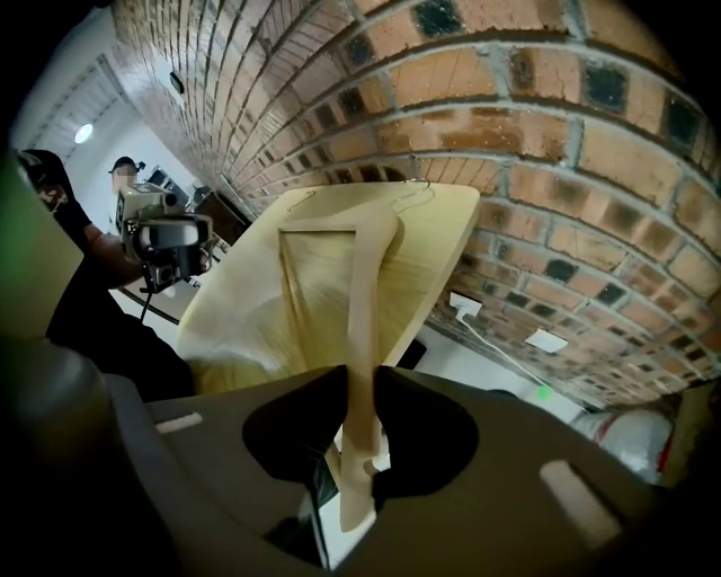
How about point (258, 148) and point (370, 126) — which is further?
point (258, 148)

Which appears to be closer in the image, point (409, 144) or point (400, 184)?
point (409, 144)

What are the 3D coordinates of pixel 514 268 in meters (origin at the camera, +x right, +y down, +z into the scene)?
(0.260, -0.028, 0.238)

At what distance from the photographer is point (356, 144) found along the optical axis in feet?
0.777

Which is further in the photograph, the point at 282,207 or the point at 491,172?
the point at 282,207

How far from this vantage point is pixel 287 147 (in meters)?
0.330

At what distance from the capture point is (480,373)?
0.573 m

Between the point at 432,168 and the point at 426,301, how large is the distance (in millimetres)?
193

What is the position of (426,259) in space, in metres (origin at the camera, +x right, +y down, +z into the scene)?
(0.059, -0.024, 0.156)

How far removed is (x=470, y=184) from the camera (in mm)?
186

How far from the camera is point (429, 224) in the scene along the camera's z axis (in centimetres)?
17.7

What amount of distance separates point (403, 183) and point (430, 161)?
0.204 feet

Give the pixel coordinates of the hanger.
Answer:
[363, 327]

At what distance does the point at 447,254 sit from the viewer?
150 millimetres

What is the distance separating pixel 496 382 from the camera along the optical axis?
1.727 ft

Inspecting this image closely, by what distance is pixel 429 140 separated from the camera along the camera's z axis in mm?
168

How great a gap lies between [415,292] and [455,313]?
1.487 ft

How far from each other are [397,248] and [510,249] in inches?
8.17
